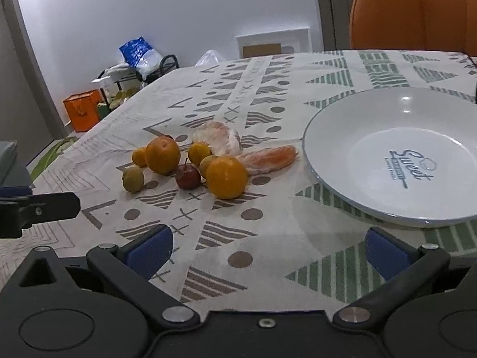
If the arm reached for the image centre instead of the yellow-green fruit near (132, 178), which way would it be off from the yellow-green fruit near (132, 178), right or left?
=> right
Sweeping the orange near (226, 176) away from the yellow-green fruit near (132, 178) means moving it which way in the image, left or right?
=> right
